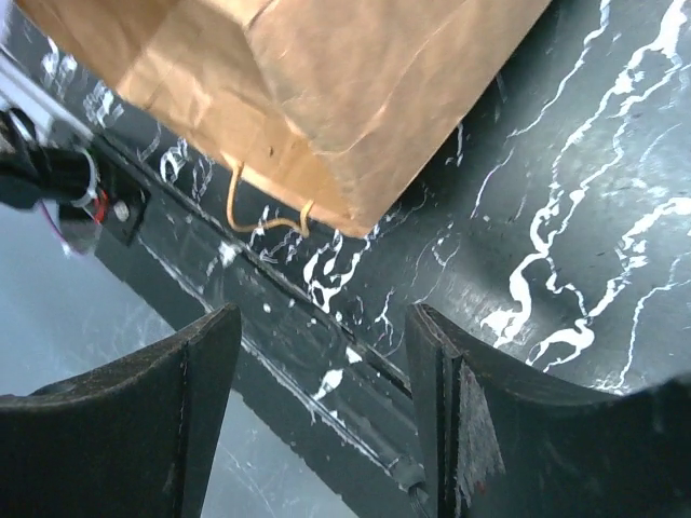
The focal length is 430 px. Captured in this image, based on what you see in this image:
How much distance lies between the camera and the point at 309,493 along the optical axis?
15.06 inches

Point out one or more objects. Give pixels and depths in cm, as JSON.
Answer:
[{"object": "bag", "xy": [325, 86], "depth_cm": 13.9}]

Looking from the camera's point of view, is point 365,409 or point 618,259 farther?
point 365,409

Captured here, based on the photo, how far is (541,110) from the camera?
272mm

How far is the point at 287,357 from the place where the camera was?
38.3 cm

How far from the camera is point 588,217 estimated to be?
264 millimetres

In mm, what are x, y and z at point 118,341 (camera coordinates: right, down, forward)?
(-269, 93, 498)

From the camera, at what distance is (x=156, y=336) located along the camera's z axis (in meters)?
0.465

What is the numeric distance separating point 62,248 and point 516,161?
1.788ft

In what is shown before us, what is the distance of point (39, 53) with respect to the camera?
1.739 ft

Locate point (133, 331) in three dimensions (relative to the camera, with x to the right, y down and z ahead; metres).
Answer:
(-0.244, 0.079, 0.483)

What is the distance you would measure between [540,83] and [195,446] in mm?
283

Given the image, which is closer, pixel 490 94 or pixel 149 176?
pixel 490 94

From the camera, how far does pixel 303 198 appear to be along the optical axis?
0.290 m

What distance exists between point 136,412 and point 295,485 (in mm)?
366

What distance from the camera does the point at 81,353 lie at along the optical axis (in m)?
0.537

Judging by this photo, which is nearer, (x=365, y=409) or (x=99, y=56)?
(x=99, y=56)

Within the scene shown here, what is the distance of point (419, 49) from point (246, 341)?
31.3cm
